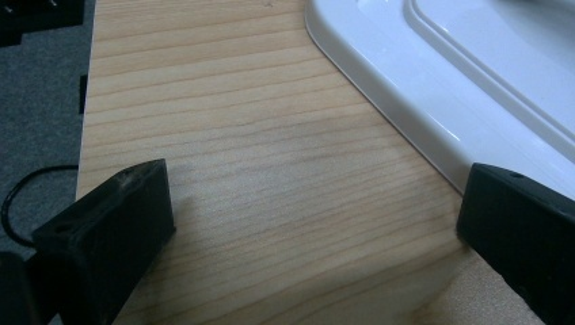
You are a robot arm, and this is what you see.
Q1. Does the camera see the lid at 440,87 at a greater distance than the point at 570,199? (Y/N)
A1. Y

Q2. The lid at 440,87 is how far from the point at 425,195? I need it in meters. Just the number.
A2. 0.042

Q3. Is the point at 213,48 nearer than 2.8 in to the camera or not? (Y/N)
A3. N

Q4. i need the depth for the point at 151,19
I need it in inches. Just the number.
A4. 5.6

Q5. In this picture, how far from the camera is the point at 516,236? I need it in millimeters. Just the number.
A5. 66

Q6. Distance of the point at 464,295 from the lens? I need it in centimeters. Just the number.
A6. 9.1

